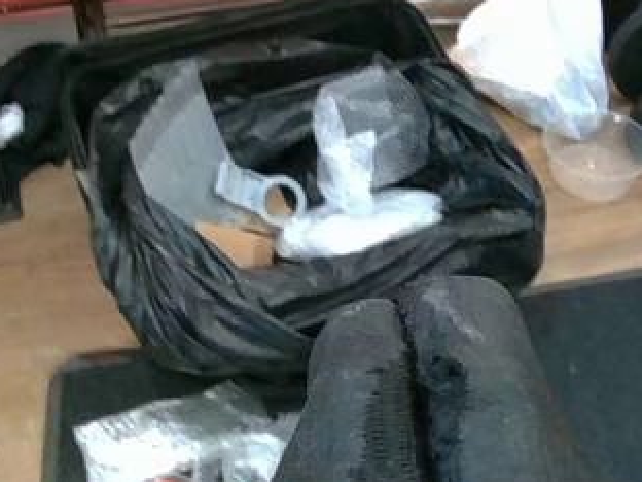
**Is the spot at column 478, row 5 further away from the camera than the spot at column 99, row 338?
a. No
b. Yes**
b. Yes

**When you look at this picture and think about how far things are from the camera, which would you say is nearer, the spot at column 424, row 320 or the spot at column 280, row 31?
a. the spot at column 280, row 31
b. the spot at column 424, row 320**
b. the spot at column 424, row 320

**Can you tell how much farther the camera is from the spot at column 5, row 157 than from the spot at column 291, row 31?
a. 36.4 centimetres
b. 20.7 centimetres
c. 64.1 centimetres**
b. 20.7 centimetres

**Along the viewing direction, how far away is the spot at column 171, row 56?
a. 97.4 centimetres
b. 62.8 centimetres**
a. 97.4 centimetres

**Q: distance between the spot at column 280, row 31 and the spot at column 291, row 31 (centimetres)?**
1.3 centimetres

